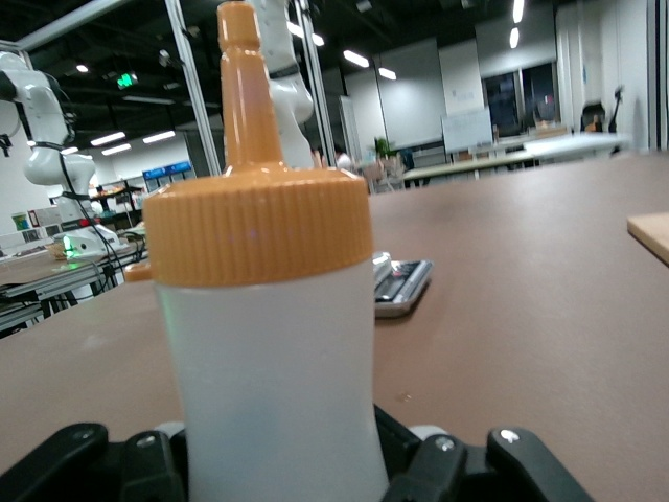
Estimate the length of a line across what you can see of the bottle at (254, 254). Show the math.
True size ≈ 4.6 cm
Opposite edges: (151, 261), (371, 247)
Apparent size = sqrt((371 - 151)^2 + (261 - 247)^2) = 220 px
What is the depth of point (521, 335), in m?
0.328
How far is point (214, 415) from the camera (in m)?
0.084
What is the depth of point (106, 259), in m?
1.444
